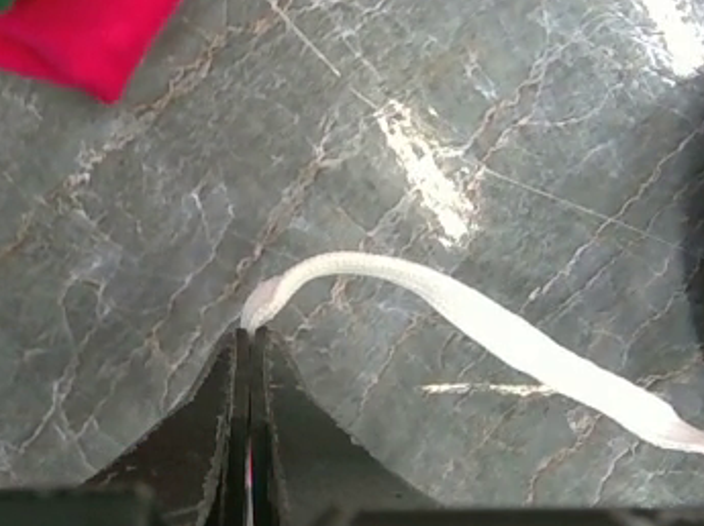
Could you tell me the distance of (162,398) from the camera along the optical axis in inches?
7.15

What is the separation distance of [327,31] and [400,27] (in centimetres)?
1.7

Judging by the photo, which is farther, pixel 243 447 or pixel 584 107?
pixel 584 107

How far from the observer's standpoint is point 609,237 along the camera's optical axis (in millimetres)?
208

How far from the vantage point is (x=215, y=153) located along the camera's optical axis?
177 mm

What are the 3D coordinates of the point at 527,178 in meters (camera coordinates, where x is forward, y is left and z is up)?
(0.200, -0.042, 0.021)

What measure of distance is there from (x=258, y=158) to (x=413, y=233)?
0.136ft

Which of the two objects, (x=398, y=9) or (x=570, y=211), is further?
(x=570, y=211)

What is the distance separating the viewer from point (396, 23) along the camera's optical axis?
0.605 ft

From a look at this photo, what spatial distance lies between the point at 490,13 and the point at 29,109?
0.352ft

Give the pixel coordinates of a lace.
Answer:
(515, 357)

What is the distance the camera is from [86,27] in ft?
0.498

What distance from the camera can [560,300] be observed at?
0.207 meters

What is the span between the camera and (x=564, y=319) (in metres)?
0.208

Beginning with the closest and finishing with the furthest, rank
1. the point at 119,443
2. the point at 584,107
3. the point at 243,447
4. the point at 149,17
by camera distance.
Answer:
1. the point at 243,447
2. the point at 149,17
3. the point at 119,443
4. the point at 584,107

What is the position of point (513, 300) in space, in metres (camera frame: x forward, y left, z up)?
(0.203, -0.039, -0.009)

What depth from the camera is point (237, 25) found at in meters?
0.174

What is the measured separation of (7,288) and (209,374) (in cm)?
7.2
